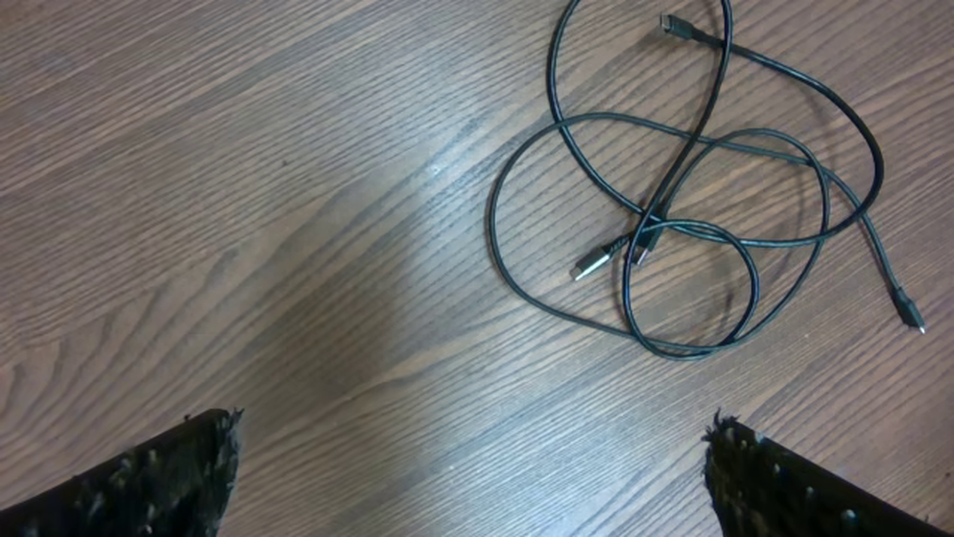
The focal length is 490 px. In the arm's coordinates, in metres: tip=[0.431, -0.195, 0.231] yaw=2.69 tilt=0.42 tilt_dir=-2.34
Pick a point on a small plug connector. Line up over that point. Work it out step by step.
Small plug connector: at (905, 306)
Where the gripper would land: (427, 299)
Offset right in the image ≈ 0.365 m
Offset up in the image ≈ -0.006 m
Image right, in the arm's axes = (cos(yaw), sin(yaw)) = (cos(2.69), sin(2.69)) = (-0.900, 0.436)
Image up, in the arm's axes = (-sin(yaw), cos(yaw)) = (-0.436, -0.900)
Move = offset right × image right + offset up × image up = 0.365 × (-0.900, 0.436) + (-0.006) × (-0.436, -0.900) = (-0.326, 0.165) m
New position = tip + move = (0.431, -0.195) + (-0.326, 0.165) = (0.105, -0.030) m
Distance to move = √((-0.326)² + 0.165²) = 0.365 m
Lined up to begin with (within 0.02 m)? 0.365 ≥ 0.02, so no
